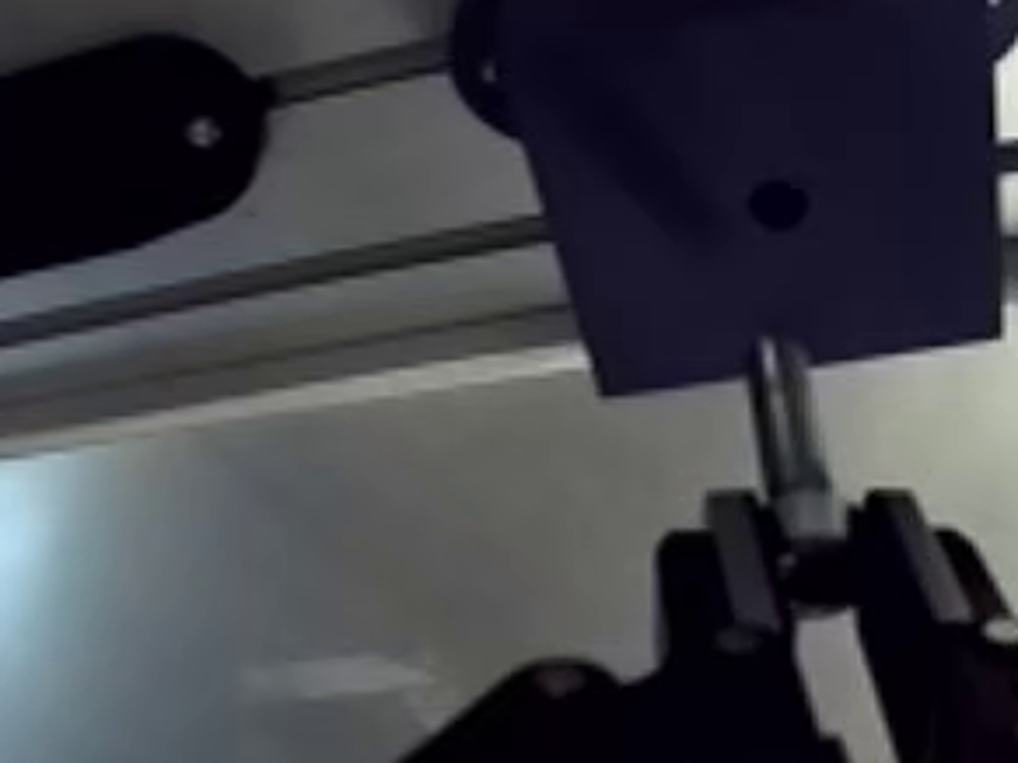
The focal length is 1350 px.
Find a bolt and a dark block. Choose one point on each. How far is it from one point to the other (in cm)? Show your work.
Bolt: at (788, 425), depth ≈ 19.0 cm
Dark block: at (760, 127), depth ≈ 20.4 cm
Offset in the image plane ≈ 4.6 cm
Depth offset = 20.4 - 19.0 = 1.4 cm
Straight-line distance = √(offset in the image plane² + depth offset²) = √(4.6² + 1.4²) = 4.8 cm
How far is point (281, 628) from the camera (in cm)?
40.6
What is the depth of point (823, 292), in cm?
22.7
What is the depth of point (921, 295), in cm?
22.7
